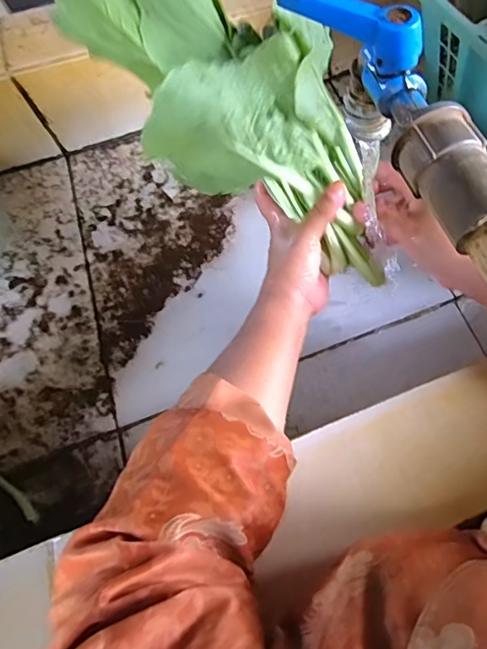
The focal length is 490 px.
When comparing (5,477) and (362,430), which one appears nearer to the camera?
(362,430)

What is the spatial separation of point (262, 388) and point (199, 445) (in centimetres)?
5.8

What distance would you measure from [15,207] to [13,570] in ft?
1.51

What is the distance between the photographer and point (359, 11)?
20.6 cm

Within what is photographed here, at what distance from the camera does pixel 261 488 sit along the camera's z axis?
1.055ft

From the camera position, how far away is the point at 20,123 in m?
0.64

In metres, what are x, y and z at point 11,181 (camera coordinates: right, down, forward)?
(-0.309, -0.203, 0.706)

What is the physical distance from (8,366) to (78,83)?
0.35m

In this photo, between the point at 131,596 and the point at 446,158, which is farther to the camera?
the point at 131,596

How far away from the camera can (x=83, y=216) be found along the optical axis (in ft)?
2.19

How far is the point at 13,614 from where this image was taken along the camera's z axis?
0.38 meters

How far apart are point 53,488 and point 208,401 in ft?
0.94

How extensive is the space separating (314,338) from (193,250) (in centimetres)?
19.2

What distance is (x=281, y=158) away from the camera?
37.5 cm

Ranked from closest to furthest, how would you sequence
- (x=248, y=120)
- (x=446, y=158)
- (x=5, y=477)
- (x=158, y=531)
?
(x=446, y=158) → (x=158, y=531) → (x=248, y=120) → (x=5, y=477)

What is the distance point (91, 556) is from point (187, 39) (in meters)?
0.35

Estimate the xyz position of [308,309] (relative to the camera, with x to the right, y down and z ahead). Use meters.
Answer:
(0.056, -0.015, 0.406)

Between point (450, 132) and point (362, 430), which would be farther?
point (362, 430)

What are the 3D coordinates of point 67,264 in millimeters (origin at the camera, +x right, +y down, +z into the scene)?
(-209, -81, 641)

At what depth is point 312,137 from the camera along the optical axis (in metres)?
0.38

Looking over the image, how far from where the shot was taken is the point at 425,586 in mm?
241

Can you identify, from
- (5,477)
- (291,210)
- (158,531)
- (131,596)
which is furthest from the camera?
(5,477)

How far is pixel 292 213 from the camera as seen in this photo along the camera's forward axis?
16.38 inches
